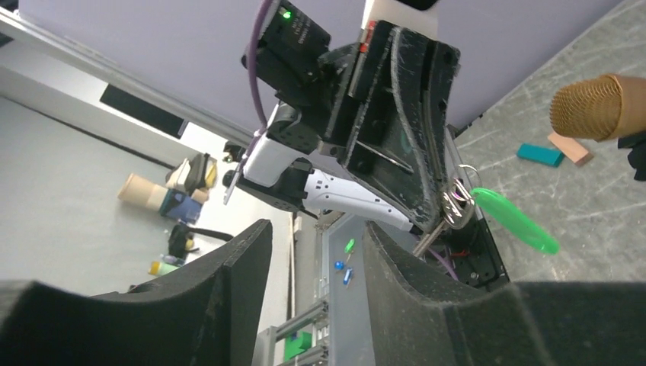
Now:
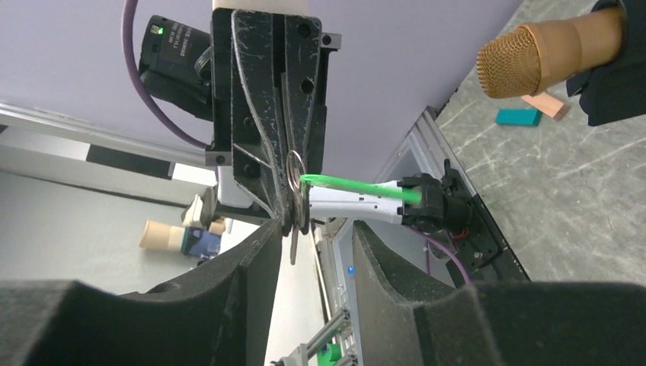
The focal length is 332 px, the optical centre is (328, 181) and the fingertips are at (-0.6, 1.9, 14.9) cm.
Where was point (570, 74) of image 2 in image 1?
[639, 130]
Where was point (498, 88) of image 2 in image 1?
[572, 127]
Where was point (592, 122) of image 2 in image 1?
[636, 177]
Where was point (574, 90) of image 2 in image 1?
[626, 143]
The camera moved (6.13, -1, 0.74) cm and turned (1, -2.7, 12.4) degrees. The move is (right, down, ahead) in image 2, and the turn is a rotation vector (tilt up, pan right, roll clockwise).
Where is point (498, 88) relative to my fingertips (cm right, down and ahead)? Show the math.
In image 1: (572, 127)
Lens distortion: small
Corrected for the turn = (572, 127) rotated by (-1, 2.7, -12.4) degrees = (578, 77)
Parallax in x = 578 - 498 = 80 px
Pixels from centre = 578 - 328 = 250 px
Depth = (focal length * move right - pixels from centre * move ahead) / parallax = (332 * 6.13 - 250 * 0.74) / 80 = (2035.16 - 185) / 80 = 1850.16 / 80 = 23.1 cm
Right of the camera ~ 11.9 cm
Down from the camera ~ -6.6 cm
Offset = (right, down, depth) - fingertips = (11.9, -6.6, 23.1) - (-0.6, 1.9, 14.9) = (12.5, -8.5, 8.2) cm
Between the fingers? no
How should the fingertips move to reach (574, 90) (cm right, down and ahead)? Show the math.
In image 1: (626, 143)
Lens distortion: small
Corrected for the turn = (626, 143) rotated by (-1, 2.7, -12.4) degrees = (639, 80)
Parallax in x = 639 - 574 = 65 px
Pixels from centre = 639 - 328 = 311 px
Depth = (focal length * move right - pixels from centre * move ahead) / parallax = (332 * 6.13 - 311 * 0.74) / 65 = (2035.16 - 230.14) / 65 = 1805.02 / 65 = 27.8 cm
Right of the camera ~ 20.8 cm
Down from the camera ~ -7.7 cm
Offset = (right, down, depth) - fingertips = (20.8, -7.7, 27.8) - (-0.6, 1.9, 14.9) = (21.4, -9.6, 12.9) cm
Between the fingers? no
